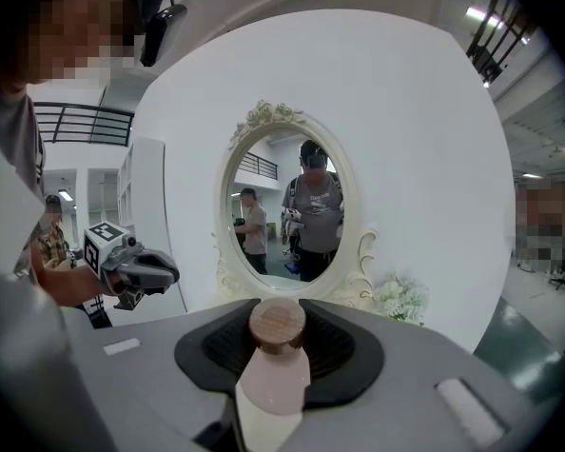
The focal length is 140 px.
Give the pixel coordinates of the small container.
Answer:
(274, 378)

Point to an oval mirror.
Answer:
(288, 217)

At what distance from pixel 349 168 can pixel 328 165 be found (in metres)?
0.070

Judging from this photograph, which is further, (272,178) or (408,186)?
(272,178)

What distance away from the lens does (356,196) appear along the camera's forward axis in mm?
424

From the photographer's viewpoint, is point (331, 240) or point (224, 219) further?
point (224, 219)

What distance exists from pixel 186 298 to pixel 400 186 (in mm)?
1680

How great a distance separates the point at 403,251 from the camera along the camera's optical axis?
378mm

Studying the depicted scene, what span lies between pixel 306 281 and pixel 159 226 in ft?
3.933

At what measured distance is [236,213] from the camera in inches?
26.87

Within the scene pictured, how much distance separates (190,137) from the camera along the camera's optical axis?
34.12 inches

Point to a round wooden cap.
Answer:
(278, 326)

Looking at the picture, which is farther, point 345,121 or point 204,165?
point 204,165

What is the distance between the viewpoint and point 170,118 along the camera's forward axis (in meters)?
0.998

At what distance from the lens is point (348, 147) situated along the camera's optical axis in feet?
1.371

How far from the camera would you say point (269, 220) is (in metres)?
0.613

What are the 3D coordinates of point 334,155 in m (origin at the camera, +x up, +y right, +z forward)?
(0.235, 0.174, 0.437)

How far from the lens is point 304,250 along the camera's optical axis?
548 millimetres

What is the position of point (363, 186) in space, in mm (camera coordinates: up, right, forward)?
(124, 259, 414)

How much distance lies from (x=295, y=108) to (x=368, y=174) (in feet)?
1.267
